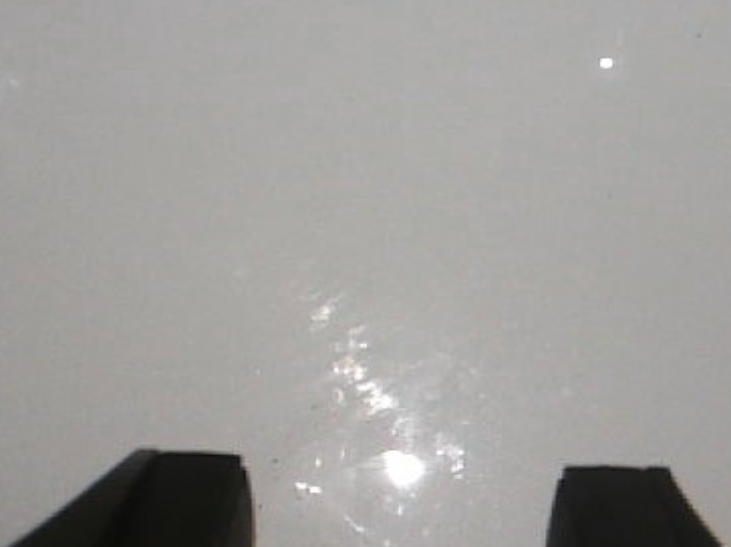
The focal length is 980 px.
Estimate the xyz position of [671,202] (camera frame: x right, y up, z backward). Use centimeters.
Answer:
(15.0, 3.5, -47.9)

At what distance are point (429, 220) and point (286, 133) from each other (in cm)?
10.2

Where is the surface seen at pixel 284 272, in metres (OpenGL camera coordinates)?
(-0.038, 0.000, -0.467)

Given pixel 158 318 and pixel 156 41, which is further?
pixel 156 41

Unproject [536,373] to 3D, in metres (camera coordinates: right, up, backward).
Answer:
(0.073, -0.043, -0.418)

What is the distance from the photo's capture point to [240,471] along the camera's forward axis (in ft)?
0.369

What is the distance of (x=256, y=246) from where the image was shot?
480mm

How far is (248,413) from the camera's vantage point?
0.416 meters

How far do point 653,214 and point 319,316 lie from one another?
17.0 centimetres

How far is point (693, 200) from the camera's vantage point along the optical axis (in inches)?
18.86

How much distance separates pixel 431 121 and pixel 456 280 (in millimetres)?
114

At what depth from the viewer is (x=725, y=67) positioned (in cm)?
54.5

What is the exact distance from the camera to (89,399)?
0.427 meters

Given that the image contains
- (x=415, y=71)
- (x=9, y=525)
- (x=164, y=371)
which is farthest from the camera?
(x=415, y=71)

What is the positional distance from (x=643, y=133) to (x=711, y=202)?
58 millimetres

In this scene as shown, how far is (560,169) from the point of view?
500mm

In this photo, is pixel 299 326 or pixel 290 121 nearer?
pixel 299 326

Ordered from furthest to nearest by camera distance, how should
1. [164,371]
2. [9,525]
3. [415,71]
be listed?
[415,71] → [164,371] → [9,525]

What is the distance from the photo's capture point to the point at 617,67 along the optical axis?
55.1cm

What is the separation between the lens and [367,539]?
0.373 metres

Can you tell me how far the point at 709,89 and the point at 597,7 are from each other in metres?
0.096

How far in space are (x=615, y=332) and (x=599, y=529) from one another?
0.342 meters

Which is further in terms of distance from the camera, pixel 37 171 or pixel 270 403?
pixel 37 171
